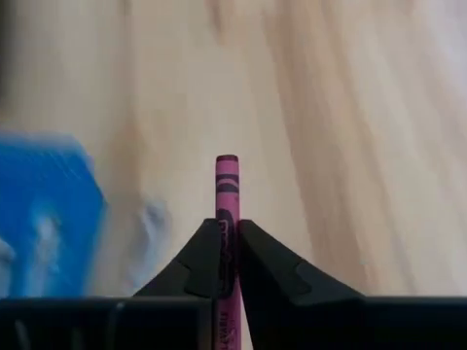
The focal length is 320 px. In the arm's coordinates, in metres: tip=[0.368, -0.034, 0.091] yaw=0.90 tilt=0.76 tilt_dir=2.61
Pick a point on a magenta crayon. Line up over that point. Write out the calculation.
Magenta crayon: pixel (226, 194)
Where the gripper would land: (238, 266)
Offset right in the image ≈ 0.000 m
Offset up in the image ≈ 0.009 m
Image right, in the arm's axes = (cos(yaw), sin(yaw)) = (cos(0.90), sin(0.90)) = (0.622, 0.783)
Image up, in the arm's axes = (-sin(yaw), cos(yaw)) = (-0.783, 0.622)
Move = offset right · image right + offset up · image up = 0.000 · (0.622, 0.783) + 0.009 · (-0.783, 0.622) = (-0.007, 0.006) m
Target = tip + move = (0.368, -0.034) + (-0.007, 0.006) = (0.361, -0.028) m
Distance to move = √((-0.007)² + 0.006²) = 0.009 m
Lined up before moving (within 0.02 m)? 0.009 < 0.02, so yes
